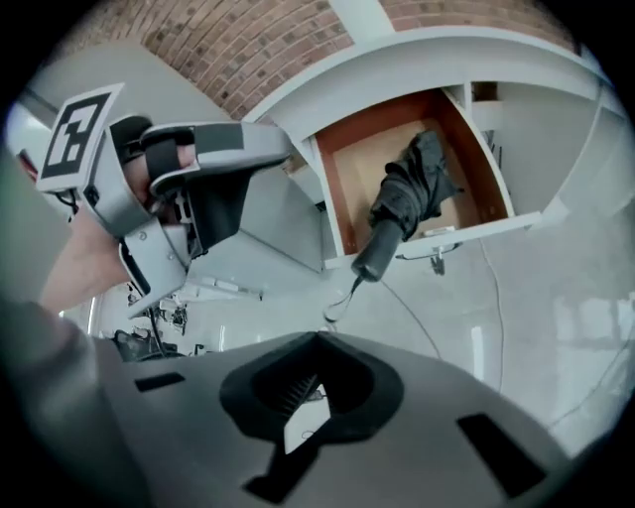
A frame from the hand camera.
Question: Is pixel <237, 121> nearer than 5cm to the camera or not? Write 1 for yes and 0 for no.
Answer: 0

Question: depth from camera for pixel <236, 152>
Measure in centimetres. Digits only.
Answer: 7.9

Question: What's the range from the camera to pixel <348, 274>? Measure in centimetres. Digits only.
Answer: 83.0

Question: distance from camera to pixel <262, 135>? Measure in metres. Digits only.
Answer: 0.088

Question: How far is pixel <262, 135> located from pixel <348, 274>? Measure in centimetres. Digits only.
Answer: 79.8

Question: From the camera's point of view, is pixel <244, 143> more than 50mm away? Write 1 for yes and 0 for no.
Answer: 1

